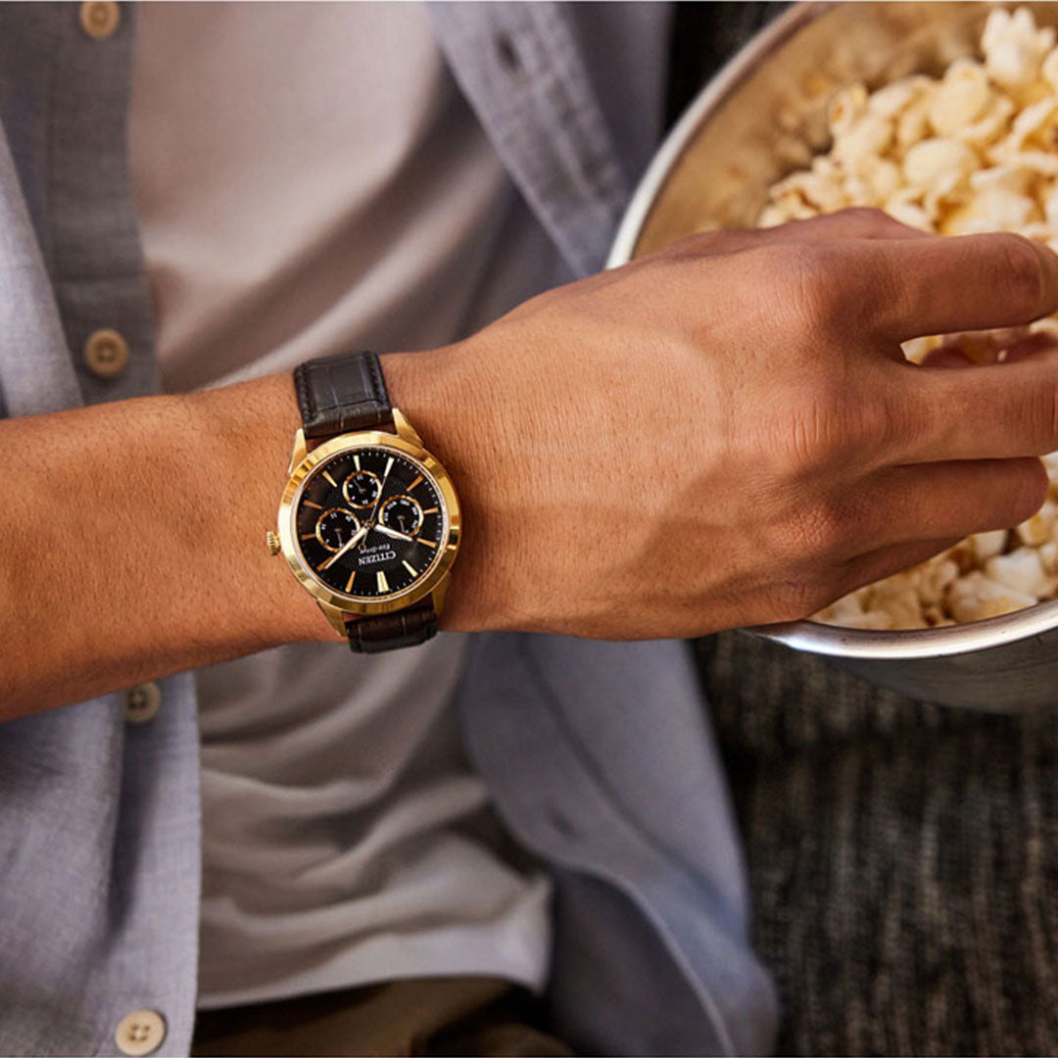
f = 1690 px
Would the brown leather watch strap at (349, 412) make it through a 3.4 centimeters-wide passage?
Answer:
Yep.
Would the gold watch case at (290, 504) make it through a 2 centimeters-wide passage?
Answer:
Nope.
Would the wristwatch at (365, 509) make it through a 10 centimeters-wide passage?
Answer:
Yep.
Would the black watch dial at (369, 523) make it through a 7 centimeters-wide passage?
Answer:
Yep.
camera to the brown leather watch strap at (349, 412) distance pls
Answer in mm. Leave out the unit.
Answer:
373
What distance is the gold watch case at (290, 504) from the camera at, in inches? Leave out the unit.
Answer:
14.5
